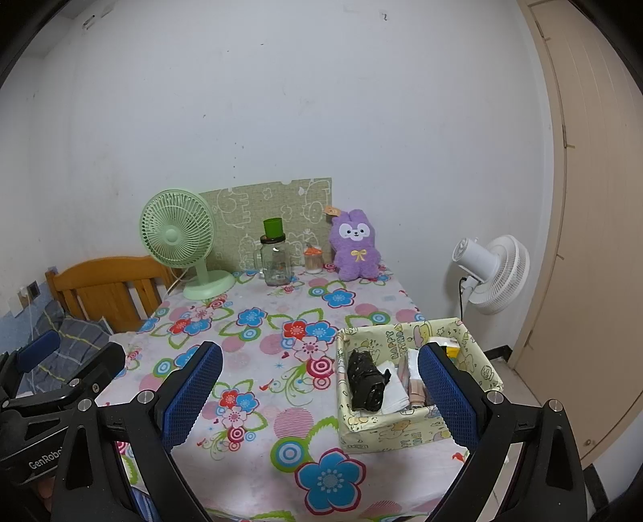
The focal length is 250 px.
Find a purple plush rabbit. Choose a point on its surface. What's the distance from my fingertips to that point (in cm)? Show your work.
Where the fingertips would meet: at (321, 343), depth ≈ 12.9 cm
Purple plush rabbit: at (356, 245), depth ≈ 69.4 cm
Forward = object depth − fingertip depth = 69.4 − 12.9 = 56.5 cm
Right of the fingertips ≈ 10.3 cm
Down from the fingertips ≈ -12.1 cm
Total distance = √(forward² + right² + down²) = √(56.5² + 10.3² + (-12.1)²) = 58.7 cm
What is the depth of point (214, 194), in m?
0.720
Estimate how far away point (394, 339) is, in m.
0.349
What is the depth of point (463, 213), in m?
0.792
